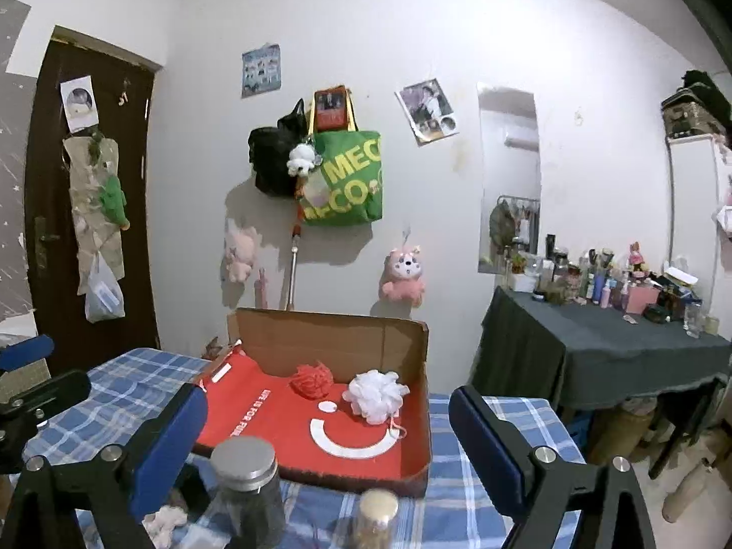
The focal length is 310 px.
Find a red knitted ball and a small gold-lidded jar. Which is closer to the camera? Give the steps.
Red knitted ball: at (311, 380), depth ≈ 52.1 cm
Small gold-lidded jar: at (373, 524), depth ≈ 22.1 cm
Depths: 22.1 < 52.1
Answer: small gold-lidded jar
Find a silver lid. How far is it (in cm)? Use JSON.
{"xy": [244, 455], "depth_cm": 23.8}
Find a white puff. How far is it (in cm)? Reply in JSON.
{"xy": [376, 395], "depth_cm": 46.8}
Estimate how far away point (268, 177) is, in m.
1.195
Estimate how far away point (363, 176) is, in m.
1.092
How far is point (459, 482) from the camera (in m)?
0.328
